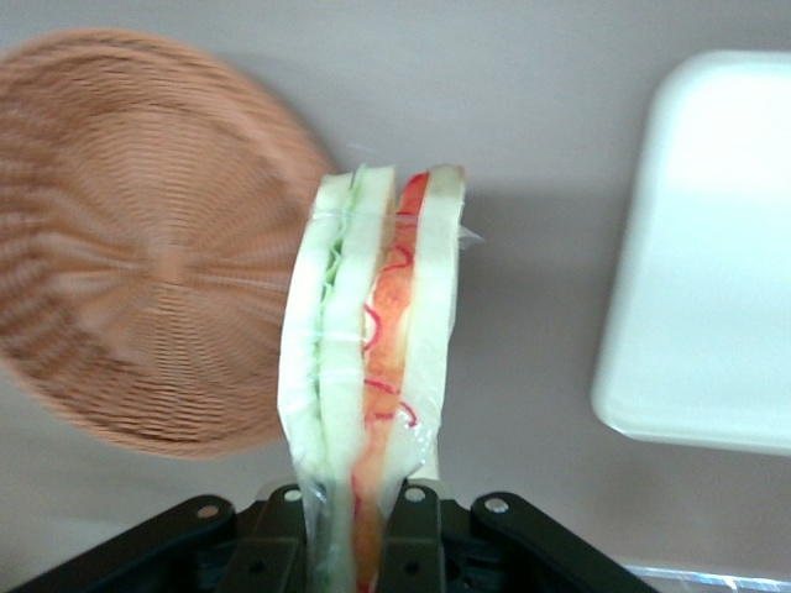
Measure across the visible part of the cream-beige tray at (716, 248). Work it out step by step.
Actual size ≈ 28.0 cm
Edge pixels: (690, 59), (690, 444)
Size in the image = 444 − 59 = 385 px
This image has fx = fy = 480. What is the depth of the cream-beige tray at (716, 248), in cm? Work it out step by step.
Distance = focal length × actual size ÷ size in the image = 480 × 28.0 ÷ 385 = 34.9 cm
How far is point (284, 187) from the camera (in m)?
0.328
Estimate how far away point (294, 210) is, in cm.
33.5
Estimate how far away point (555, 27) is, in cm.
29.0
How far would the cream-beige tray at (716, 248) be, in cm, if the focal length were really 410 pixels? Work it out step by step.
Distance = focal length × actual size ÷ size in the image = 410 × 28.0 ÷ 385 = 29.8 cm
